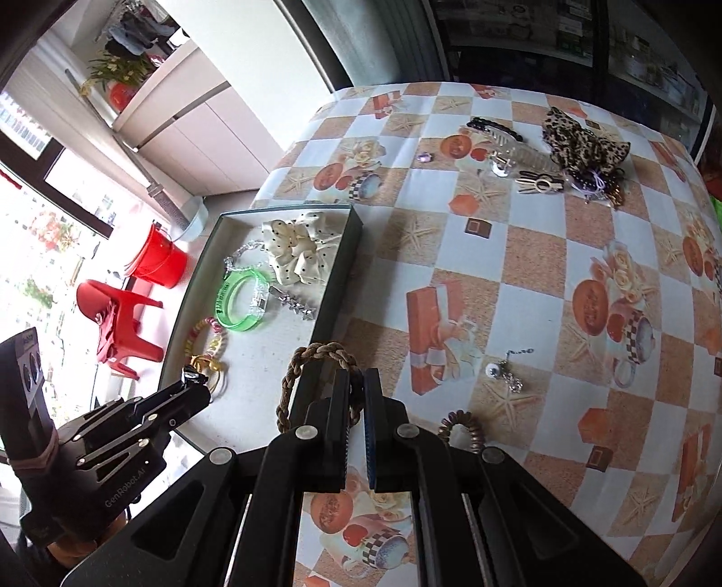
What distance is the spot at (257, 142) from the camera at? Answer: approx. 0.890 m
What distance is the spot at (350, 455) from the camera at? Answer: approx. 0.222 m
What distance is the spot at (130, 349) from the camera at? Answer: approx. 1.062 m
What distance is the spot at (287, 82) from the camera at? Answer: approx. 0.473 m
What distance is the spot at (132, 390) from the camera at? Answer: approx. 1.270 m
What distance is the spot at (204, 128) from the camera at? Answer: approx. 0.838 m
